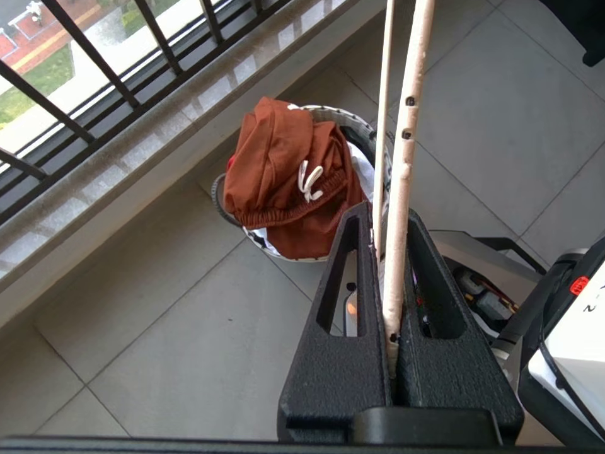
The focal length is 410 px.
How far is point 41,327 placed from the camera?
122.4cm

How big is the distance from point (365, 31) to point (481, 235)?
79.4cm

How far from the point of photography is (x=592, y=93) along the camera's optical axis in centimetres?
138.0

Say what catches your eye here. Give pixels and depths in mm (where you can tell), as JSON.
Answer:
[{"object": "thin cream wire hanger", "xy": [404, 145]}, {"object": "rust-brown garment", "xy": [292, 163], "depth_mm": 822}, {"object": "laundry basket", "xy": [351, 122], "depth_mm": 986}]

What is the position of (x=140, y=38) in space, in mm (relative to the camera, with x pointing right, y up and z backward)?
(-345, 406, -920)

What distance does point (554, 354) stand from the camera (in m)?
0.35

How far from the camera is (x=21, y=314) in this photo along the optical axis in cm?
118.7

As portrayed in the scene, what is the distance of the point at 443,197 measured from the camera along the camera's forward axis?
130.9 centimetres

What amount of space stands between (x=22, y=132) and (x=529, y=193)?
4.595 ft

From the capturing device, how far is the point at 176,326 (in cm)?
123.8

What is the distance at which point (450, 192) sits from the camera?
51.63 inches

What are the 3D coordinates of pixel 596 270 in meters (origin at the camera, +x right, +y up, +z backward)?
(0.310, -0.045, -0.401)

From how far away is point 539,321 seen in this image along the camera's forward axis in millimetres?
424

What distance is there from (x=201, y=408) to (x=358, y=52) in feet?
4.08

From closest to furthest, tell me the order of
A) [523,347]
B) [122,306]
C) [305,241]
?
[523,347], [305,241], [122,306]

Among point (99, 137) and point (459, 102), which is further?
point (459, 102)

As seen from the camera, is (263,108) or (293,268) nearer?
(263,108)

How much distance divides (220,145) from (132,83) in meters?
0.33
